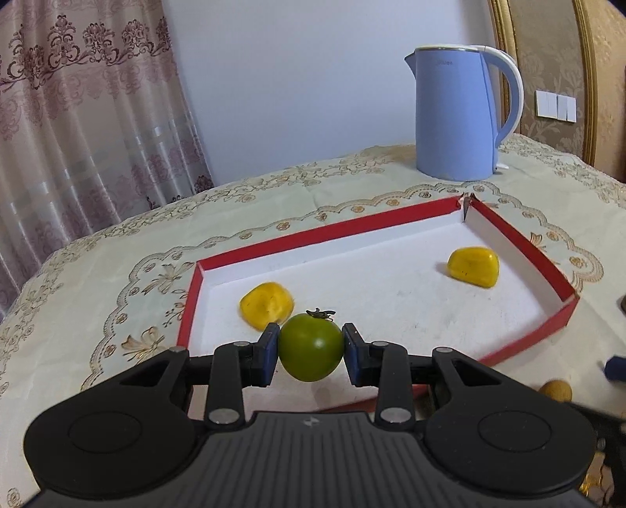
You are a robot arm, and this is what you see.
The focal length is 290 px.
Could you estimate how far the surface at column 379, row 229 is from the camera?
About 12.3 in.
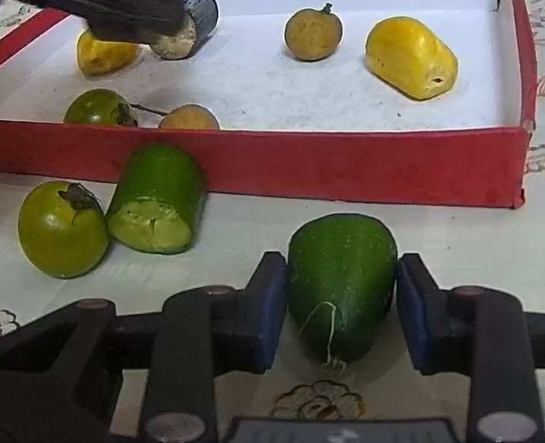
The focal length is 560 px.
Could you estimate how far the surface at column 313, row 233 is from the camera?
About 5.7 in.
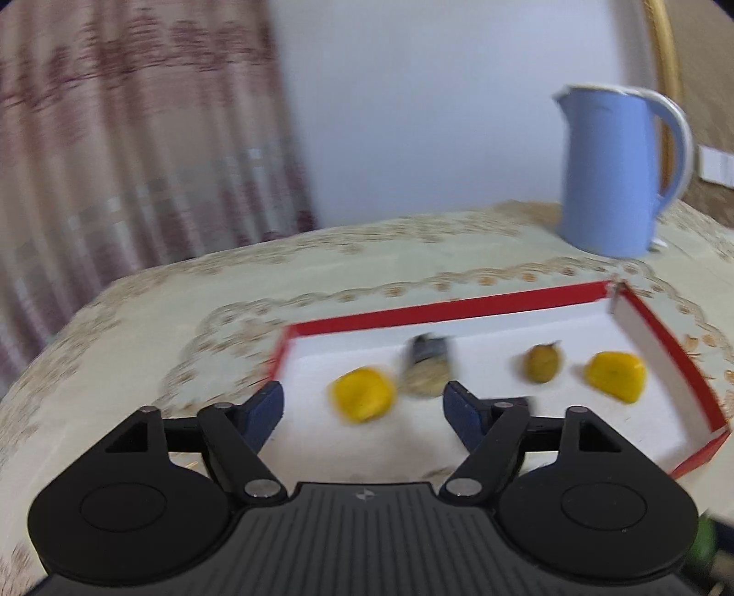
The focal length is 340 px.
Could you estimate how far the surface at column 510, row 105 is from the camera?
About 34.3 in.
